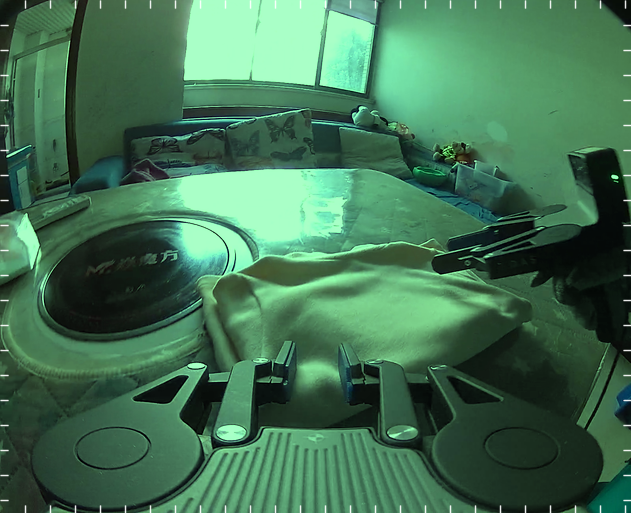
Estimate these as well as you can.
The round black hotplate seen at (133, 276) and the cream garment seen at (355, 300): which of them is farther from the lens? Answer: round black hotplate
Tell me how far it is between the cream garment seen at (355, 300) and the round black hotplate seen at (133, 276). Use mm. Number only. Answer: 216
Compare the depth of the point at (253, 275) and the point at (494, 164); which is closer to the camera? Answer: point at (253, 275)
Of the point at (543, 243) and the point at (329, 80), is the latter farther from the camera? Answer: Yes
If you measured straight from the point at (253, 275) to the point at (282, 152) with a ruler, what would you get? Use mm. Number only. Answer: 1785
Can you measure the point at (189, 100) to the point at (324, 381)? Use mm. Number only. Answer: 2664
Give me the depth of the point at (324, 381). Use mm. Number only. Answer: 140
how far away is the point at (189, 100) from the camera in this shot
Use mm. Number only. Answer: 2008
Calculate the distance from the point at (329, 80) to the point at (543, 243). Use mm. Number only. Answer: 3156
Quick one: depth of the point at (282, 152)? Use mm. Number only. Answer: 1806
